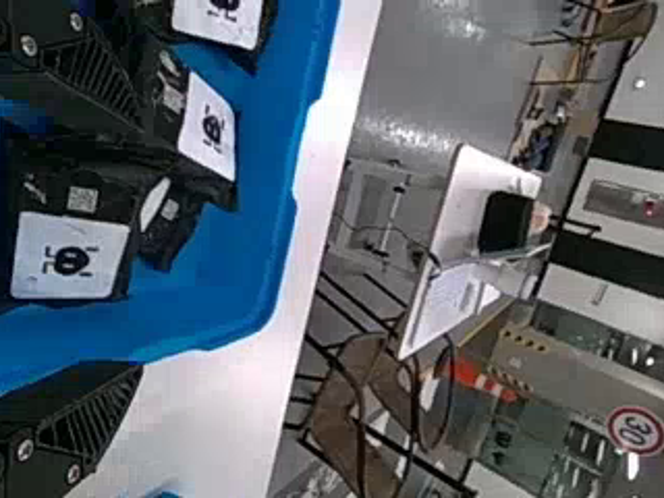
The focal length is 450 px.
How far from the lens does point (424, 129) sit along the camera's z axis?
106.54 inches

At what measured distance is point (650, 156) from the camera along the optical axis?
837.5 cm

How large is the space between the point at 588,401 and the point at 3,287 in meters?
8.626

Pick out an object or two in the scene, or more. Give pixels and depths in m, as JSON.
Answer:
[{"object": "packet", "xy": [71, 254], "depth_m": 0.254}]

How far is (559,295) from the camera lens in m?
9.621

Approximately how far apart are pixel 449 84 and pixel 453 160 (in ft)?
6.143

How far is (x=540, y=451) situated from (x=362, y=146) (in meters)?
9.874

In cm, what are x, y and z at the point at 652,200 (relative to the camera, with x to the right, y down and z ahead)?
(578.6, -88.6, 844.8)

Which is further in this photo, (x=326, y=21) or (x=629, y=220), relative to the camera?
(x=629, y=220)

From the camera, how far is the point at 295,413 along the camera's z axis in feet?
8.278

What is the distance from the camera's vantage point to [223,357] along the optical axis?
495 mm

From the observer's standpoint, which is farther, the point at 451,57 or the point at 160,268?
the point at 451,57

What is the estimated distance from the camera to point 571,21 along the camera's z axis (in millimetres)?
4573

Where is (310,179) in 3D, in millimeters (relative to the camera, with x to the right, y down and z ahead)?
(-26, -81, 520)

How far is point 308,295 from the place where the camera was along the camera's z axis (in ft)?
1.981

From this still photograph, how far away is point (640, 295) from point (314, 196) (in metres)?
10.254

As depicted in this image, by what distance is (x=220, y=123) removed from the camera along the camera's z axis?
0.326m

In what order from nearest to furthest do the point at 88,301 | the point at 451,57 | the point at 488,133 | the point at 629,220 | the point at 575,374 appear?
the point at 88,301 < the point at 451,57 < the point at 488,133 < the point at 575,374 < the point at 629,220
